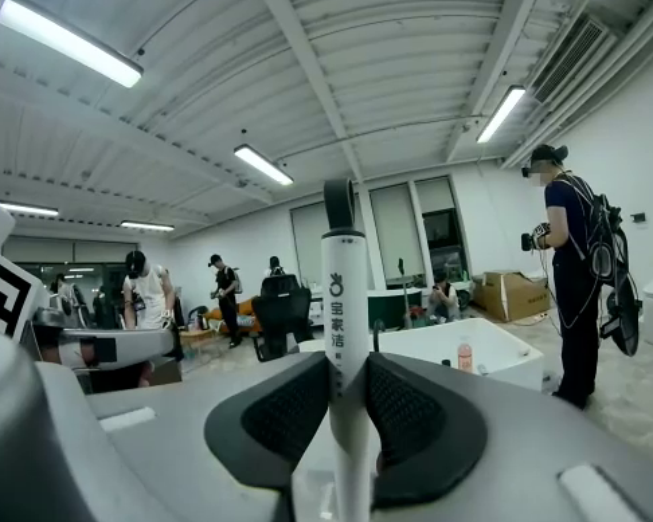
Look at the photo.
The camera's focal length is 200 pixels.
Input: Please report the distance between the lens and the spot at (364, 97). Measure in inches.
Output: about 68.4in
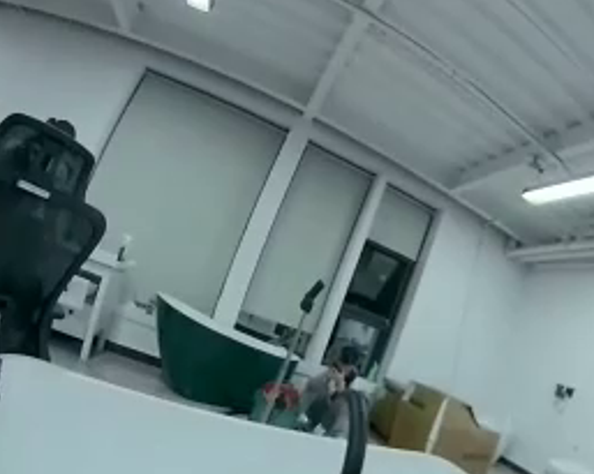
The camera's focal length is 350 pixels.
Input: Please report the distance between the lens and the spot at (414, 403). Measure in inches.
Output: about 97.0in
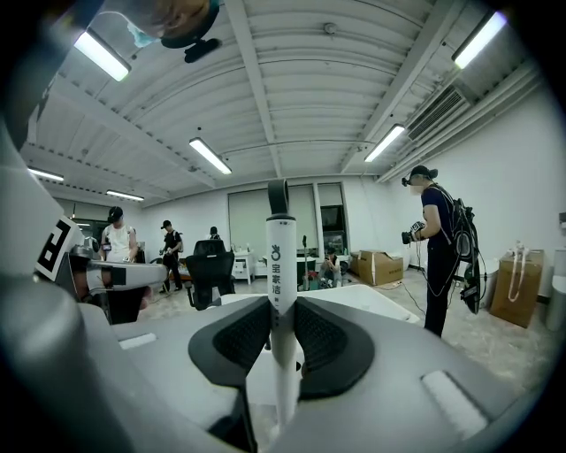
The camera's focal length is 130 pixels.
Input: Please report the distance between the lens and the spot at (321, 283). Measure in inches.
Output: about 95.2in
